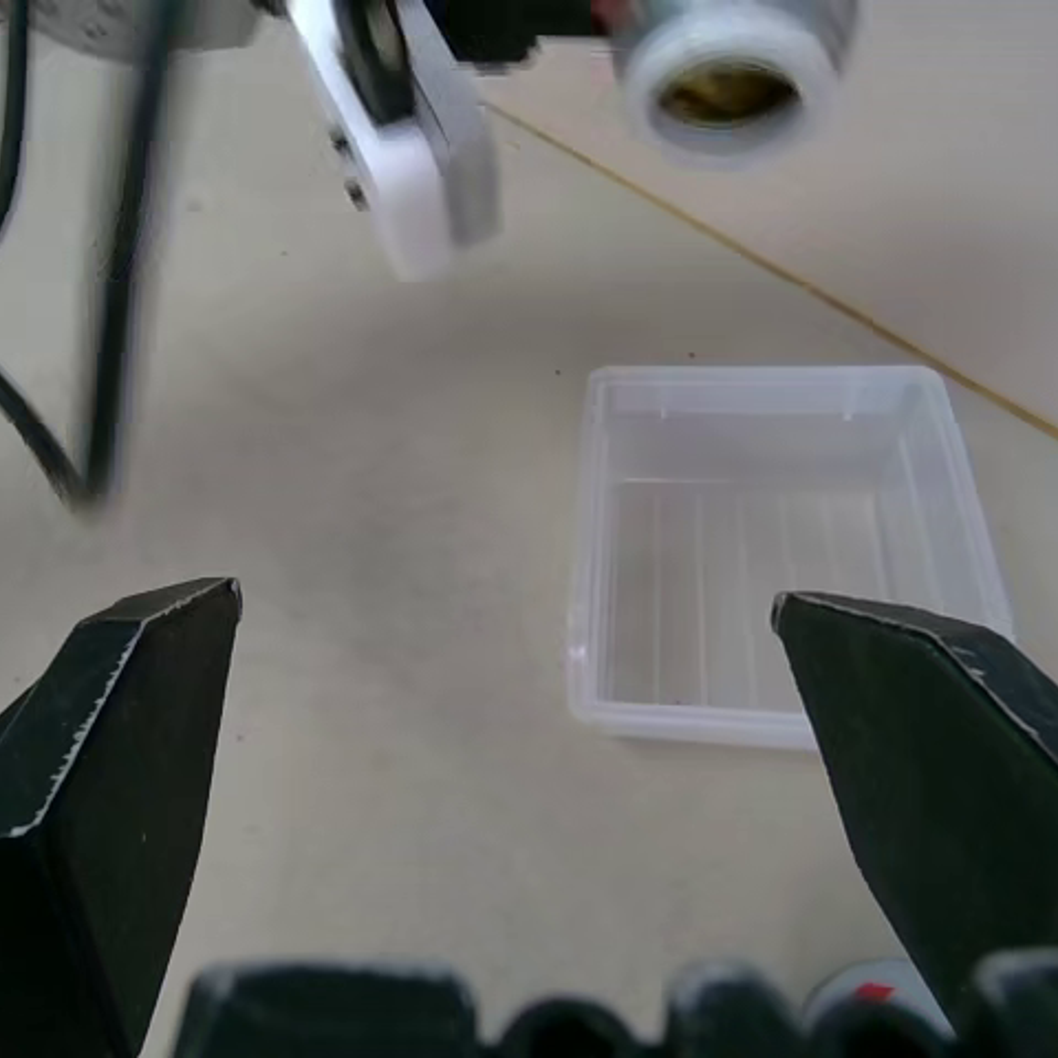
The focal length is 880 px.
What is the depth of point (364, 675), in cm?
25.1
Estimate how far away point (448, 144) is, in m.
0.141
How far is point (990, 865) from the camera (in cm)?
6.8
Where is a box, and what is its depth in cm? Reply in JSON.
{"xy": [783, 552], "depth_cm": 25.8}
